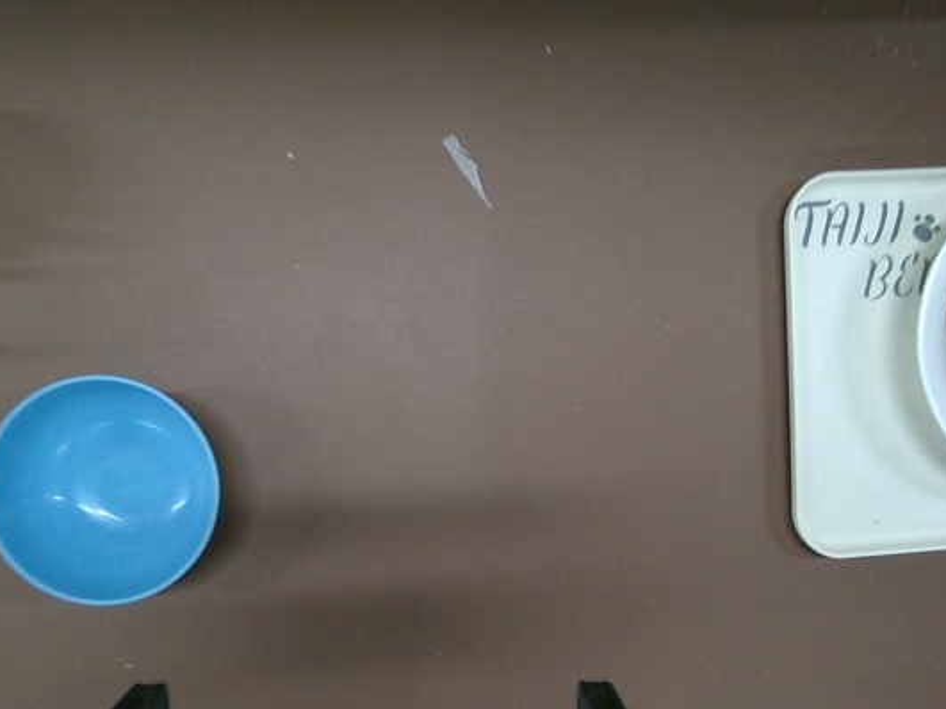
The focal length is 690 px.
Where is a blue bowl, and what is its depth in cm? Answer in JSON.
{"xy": [98, 467], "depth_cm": 43.7}
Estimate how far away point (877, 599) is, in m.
0.492
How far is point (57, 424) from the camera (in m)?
0.419
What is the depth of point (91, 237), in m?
0.442
